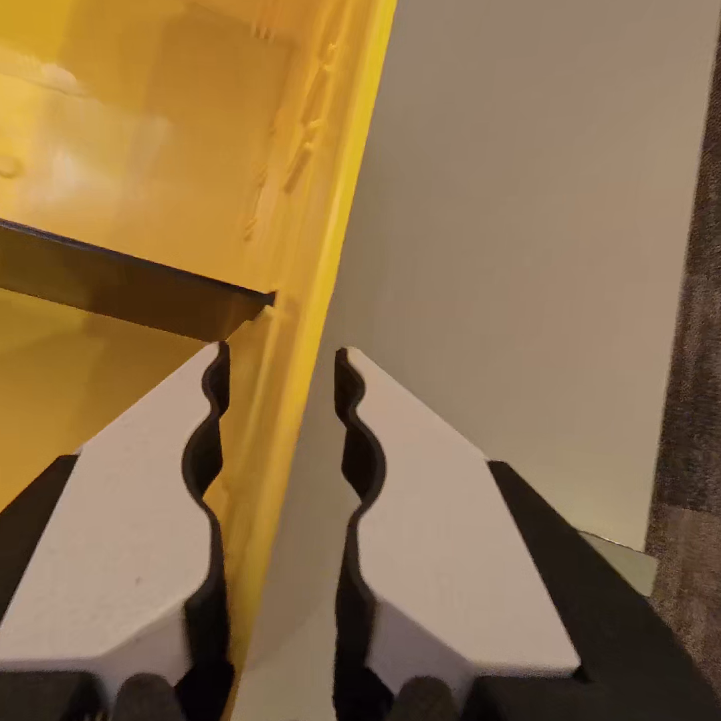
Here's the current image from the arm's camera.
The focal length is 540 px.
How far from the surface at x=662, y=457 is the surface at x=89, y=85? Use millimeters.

That's roughly 1206 mm.

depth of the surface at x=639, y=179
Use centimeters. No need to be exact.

The camera is 29 cm from the surface at x=639, y=179.

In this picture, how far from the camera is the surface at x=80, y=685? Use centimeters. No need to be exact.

5 cm or so.

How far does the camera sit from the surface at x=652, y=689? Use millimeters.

I'd say 63 mm.

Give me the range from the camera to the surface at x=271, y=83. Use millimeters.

It's about 230 mm away.

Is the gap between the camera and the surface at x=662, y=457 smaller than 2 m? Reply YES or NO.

YES

